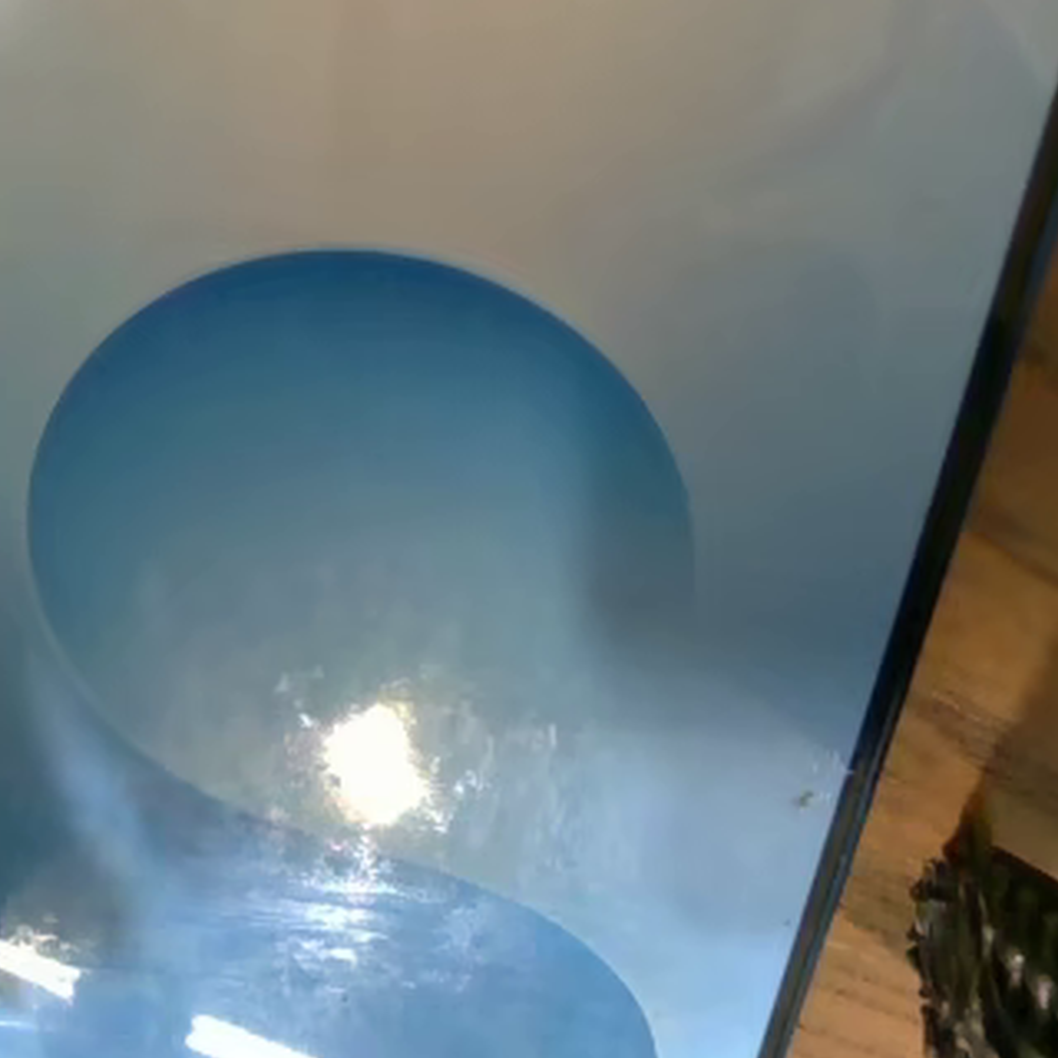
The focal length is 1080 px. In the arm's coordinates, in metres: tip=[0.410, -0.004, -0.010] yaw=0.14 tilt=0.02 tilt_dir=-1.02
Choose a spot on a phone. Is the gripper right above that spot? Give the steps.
Phone: at (388, 285)
Spot straight below the gripper: (427, 900)
Gap right in the image ≈ -0.002 m
Gap up in the image ≈ 0.056 m
Image right, in the arm's axes = (cos(yaw), sin(yaw)) = (cos(0.14), sin(0.14)) = (0.990, 0.140)
Image up, in the arm's axes = (-sin(yaw), cos(yaw)) = (-0.140, 0.990)
Move = gap right * image right + gap up * image up = -0.002 * (0.990, 0.140) + 0.056 * (-0.140, 0.990) = (-0.010, 0.055) m
New position = tip + move = (0.410, -0.004) + (-0.010, 0.055) = (0.400, 0.051) m
Length of the move = sqrt((-0.010)^2 + 0.055^2) = 0.056 m
Lined up (within 0.02 m)? 0.056 >= 0.02, so no
